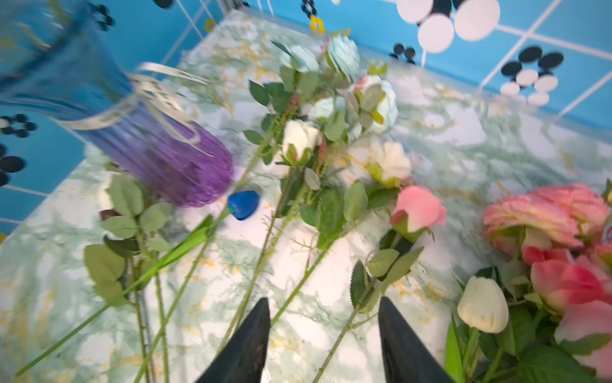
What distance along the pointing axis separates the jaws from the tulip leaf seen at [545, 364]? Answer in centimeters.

3.4 centimeters

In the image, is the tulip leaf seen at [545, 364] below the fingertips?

yep

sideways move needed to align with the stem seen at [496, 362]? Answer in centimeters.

right 17.0 centimeters

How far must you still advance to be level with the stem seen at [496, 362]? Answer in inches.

2.1 inches

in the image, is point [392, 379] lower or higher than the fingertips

lower

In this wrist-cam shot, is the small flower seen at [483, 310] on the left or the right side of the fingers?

right

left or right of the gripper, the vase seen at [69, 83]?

left

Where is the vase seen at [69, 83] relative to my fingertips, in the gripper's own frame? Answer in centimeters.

left 17.4 centimeters, up 8.2 centimeters, forward 9.8 centimeters

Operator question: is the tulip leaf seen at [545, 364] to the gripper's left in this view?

nope

